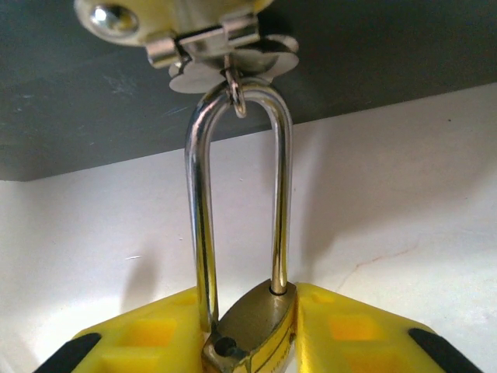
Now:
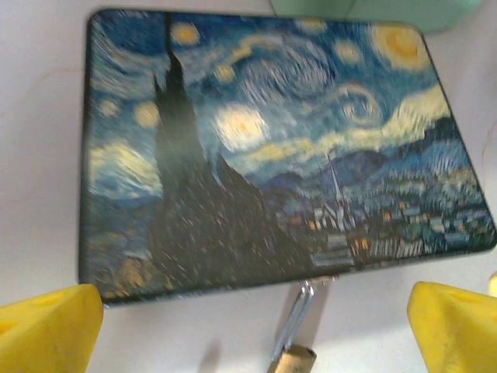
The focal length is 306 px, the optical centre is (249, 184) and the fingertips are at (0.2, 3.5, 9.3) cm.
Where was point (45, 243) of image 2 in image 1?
out of view
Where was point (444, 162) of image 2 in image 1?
out of view
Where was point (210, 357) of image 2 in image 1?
[140, 279]
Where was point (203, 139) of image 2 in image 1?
out of view
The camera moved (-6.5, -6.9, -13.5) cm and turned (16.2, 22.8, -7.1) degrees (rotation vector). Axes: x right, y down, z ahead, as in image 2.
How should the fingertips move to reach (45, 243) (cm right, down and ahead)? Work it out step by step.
Match in image 1: out of view, so can't triangulate
Estimated depth: about 21.9 cm
Right of the camera: about -14.8 cm
Down from the camera: about 4.3 cm
From the fingertips = (right, down, depth) - fingertips = (-14.8, 4.3, 21.9) - (0.2, 3.5, 9.3) = (-15.0, 0.8, 12.6) cm
Between the fingers? no
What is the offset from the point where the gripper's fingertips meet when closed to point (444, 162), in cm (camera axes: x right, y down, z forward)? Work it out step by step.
Match in image 1: out of view, so can't triangulate
Estimated depth: about 20.6 cm
Right of the camera: about 13.3 cm
Down from the camera: about -1.5 cm
From the fingertips = (right, down, depth) - fingertips = (13.3, -1.5, 20.6) - (0.2, 3.5, 9.3) = (13.1, -5.0, 11.3) cm
Between the fingers? no
